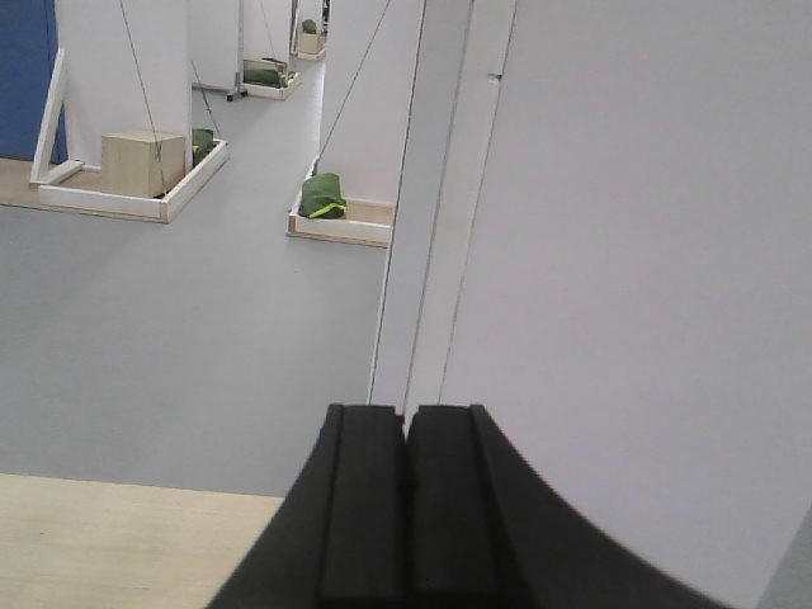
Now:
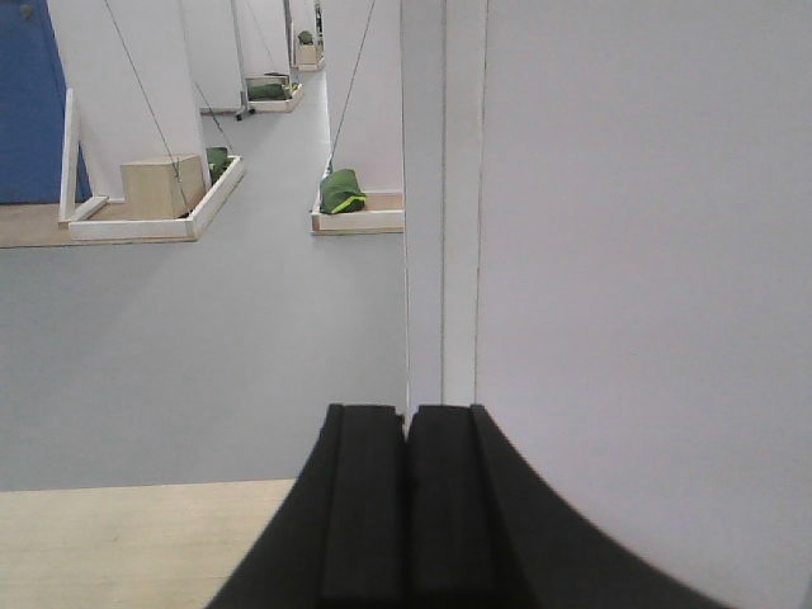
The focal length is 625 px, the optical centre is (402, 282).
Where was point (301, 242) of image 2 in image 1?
[275, 242]
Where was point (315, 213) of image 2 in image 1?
[293, 214]
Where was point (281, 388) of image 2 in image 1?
[232, 394]
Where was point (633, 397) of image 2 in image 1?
[575, 501]
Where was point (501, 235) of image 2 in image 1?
[473, 336]
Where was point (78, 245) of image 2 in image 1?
[44, 209]
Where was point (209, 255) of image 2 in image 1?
[180, 241]
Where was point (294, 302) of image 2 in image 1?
[259, 304]
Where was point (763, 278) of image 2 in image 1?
[711, 410]
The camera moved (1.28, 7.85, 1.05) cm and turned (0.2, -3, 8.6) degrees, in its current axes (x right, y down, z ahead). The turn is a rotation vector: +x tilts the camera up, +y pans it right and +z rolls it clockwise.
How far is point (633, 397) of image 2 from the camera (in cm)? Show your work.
Same point in image 1: (575, 501)
Lens distortion: small
Without the rotation = (575, 501) rotated by (-0.2, 3, -8.6) degrees = (643, 476)
Parallax in y = 476 - 397 = 79 px
Pixels from centre = 476 - 282 = 194 px
Depth = (focal length * move down - pixels from centre * move ahead) / parallax = (625 * 7.85 - 194 * 1.05) / 79 = (4906.25 - 203.7) / 79 = 4702.55 / 79 = 59.5 cm
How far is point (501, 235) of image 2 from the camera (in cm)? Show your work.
Same point in image 1: (473, 336)
Lens distortion: small
Without the rotation = (473, 336) rotated by (-0.2, 3, -8.6) degrees = (514, 325)
Parallax in y = 325 - 235 = 90 px
Pixels from centre = 325 - 282 = 43 px
Depth = (focal length * move down - pixels from centre * move ahead) / parallax = (625 * 7.85 - 43 * 1.05) / 90 = (4906.25 - 45.15) / 90 = 4861.1 / 90 = 54.0 cm
